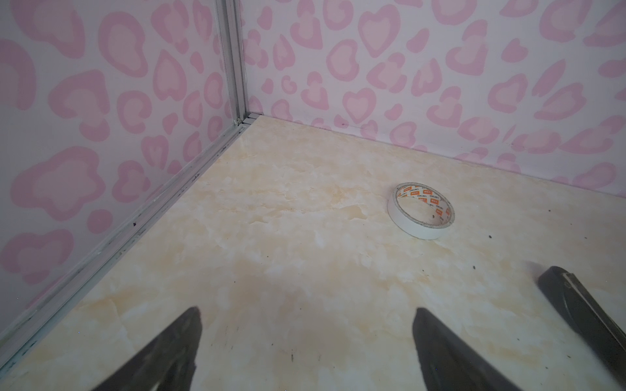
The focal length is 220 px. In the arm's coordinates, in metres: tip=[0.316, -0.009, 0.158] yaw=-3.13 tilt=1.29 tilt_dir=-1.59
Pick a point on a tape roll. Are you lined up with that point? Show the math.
Tape roll: at (418, 228)
Where the gripper would land, going straight down: (288, 387)
Offset right in the image ~ 0.177 m
Offset up in the image ~ 0.161 m
Image right, in the arm's axes = (cos(yaw), sin(yaw)) = (cos(-3.13), sin(-3.13)) = (-1.000, -0.012)
Image up, in the arm's axes = (-sin(yaw), cos(yaw)) = (0.012, -1.000)
Move = offset right * image right + offset up * image up = 0.177 * (-1.000, -0.012) + 0.161 * (0.012, -1.000) = (-0.175, -0.163) m
Target = tip + move = (0.316, -0.009) + (-0.175, -0.163) = (0.141, -0.172) m
Distance to move = sqrt((-0.175)**2 + (-0.163)**2) = 0.239 m
Lined up (within 0.02 m)? 0.239 >= 0.02, so no
